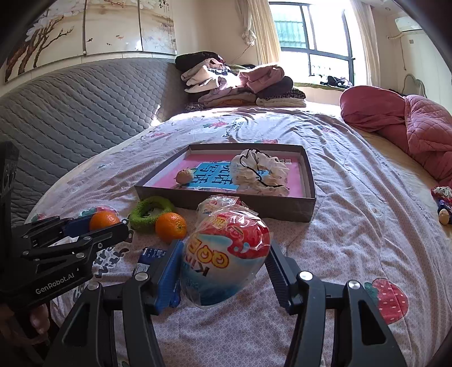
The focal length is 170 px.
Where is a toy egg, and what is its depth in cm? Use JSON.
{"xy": [225, 253], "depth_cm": 8.9}
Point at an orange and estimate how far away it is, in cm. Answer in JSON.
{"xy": [170, 224], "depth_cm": 19.8}
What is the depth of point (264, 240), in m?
0.099
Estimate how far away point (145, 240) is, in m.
0.216
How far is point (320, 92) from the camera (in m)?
2.051
